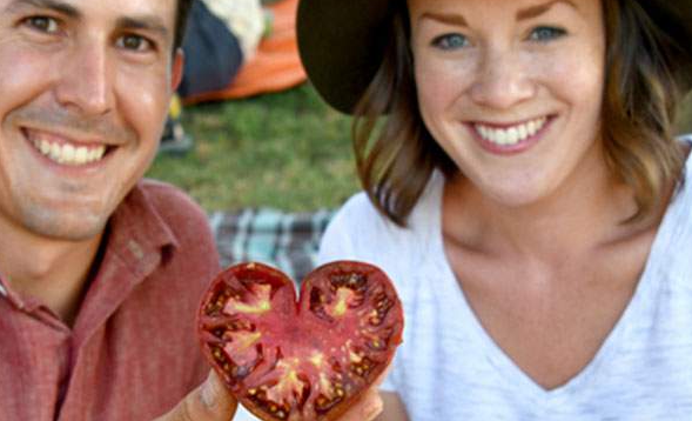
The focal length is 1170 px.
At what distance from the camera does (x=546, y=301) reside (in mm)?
2626

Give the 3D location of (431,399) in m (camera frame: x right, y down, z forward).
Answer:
(0.20, 0.43, 2.66)

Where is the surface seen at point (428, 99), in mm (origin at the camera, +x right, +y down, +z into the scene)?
(181, -244, 2596)

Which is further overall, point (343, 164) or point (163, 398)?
point (343, 164)

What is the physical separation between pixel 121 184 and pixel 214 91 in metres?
5.93

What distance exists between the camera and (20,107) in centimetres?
242

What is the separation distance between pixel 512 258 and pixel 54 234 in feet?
3.41

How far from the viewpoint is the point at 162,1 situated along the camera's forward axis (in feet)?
8.24

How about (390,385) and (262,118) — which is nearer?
(390,385)

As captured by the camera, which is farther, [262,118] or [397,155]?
[262,118]

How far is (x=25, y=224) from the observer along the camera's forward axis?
7.92 feet

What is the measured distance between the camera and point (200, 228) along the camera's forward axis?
2791 millimetres

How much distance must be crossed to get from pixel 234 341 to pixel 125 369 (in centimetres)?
89

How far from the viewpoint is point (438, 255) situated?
2739 mm

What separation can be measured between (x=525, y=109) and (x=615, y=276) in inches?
16.4

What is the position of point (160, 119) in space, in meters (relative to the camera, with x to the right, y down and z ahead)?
(-0.41, -0.20, 2.55)

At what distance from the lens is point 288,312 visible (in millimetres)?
1733

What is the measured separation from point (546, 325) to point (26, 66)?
1.25 metres

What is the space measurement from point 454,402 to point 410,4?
91 centimetres

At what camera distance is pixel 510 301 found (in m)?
2.66

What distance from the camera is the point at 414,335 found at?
2.71 m
